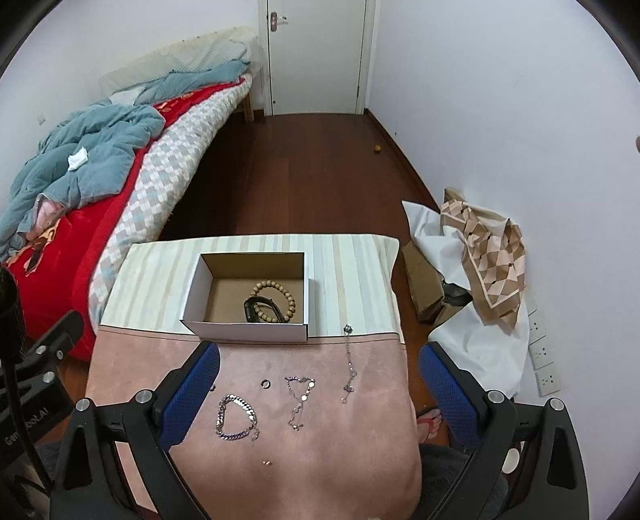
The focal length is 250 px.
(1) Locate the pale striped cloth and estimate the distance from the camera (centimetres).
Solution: (353, 277), 44.1 centimetres
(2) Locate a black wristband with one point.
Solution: (250, 311)
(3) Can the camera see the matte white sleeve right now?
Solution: nope
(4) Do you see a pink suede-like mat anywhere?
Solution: yep
